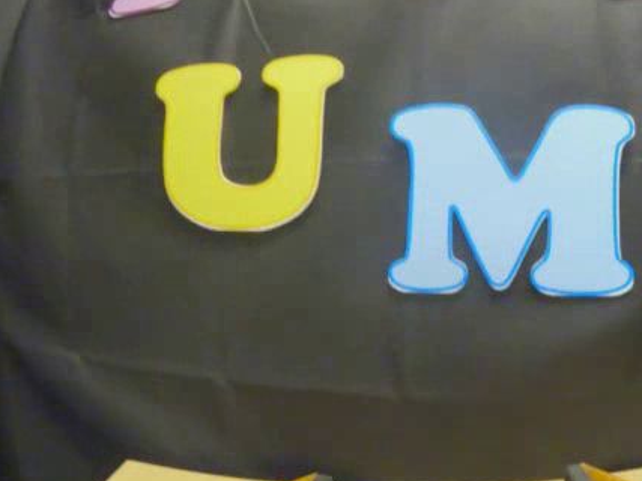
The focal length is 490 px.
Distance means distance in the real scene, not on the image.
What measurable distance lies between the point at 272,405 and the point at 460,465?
0.354 meters

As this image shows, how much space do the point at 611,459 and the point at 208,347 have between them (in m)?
0.767

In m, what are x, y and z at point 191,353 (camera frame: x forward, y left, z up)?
(0.834, 0.247, -0.228)

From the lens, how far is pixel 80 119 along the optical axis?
34.65 inches

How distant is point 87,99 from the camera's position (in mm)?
878

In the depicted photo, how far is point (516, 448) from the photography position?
27.57 inches

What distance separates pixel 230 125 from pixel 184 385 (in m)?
0.538

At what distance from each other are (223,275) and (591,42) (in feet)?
2.542

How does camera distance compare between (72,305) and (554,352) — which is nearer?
(554,352)

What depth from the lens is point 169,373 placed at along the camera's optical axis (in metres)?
0.851

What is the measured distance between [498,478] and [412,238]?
51.7cm

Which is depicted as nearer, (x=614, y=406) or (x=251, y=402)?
(x=614, y=406)

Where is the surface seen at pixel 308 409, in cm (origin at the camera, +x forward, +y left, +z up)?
(78.7, 3.4, -33.1)

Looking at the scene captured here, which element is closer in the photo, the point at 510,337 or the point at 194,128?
the point at 510,337

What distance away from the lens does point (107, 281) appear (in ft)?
2.847

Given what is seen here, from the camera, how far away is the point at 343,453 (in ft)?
2.555

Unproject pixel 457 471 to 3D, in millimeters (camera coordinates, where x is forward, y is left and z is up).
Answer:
(730, -218, -468)

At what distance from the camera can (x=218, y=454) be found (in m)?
0.844

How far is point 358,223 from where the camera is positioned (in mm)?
748

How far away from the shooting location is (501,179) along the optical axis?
68.2 cm

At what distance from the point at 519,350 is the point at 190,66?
810 millimetres
